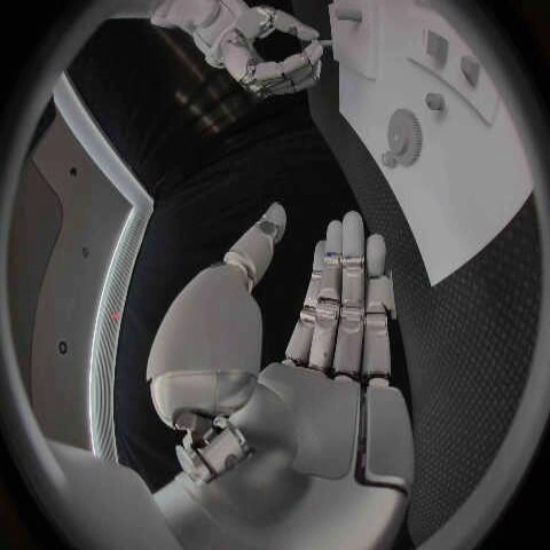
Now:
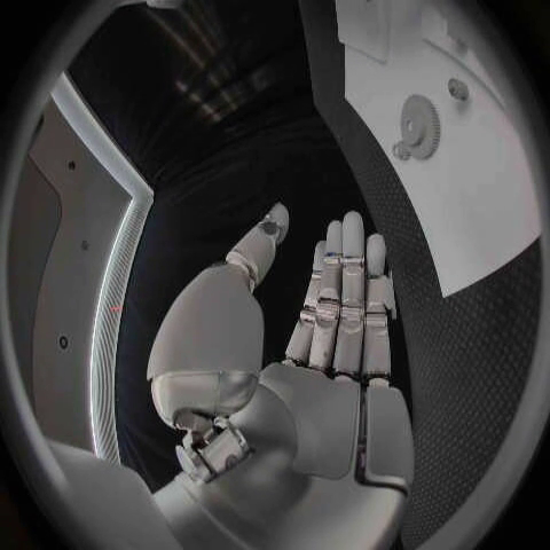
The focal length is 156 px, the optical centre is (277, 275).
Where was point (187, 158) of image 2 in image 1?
[187, 168]
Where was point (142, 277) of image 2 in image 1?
[142, 285]
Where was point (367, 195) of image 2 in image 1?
[360, 201]
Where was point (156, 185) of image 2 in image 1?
[156, 194]
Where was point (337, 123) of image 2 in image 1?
[332, 134]
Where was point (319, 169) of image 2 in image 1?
[315, 178]
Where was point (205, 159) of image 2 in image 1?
[205, 170]
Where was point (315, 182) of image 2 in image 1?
[312, 191]
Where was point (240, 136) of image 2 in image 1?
[238, 147]
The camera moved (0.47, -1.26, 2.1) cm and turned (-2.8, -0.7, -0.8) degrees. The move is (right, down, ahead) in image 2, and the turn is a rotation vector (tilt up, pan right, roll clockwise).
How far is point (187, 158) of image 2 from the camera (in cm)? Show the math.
In image 1: (187, 168)
Lens distortion: too large to triangulate
Depth ≈ 115.0 cm
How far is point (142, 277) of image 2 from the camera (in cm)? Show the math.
In image 1: (142, 285)
Lens distortion: too large to triangulate
Depth ≈ 103.0 cm
